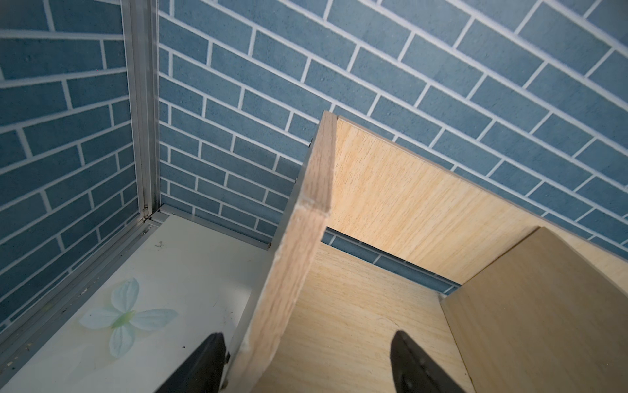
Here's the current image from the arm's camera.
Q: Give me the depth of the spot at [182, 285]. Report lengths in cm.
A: Around 40 cm.
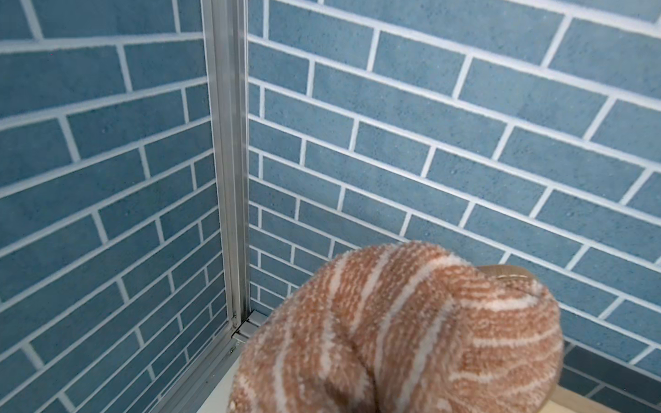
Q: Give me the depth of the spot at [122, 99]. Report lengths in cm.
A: Around 30 cm.
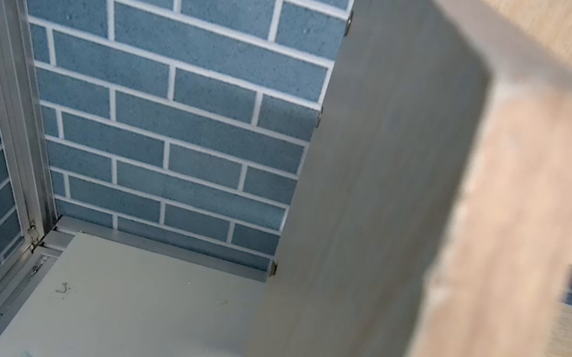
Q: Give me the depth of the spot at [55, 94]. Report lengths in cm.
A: Around 44 cm.
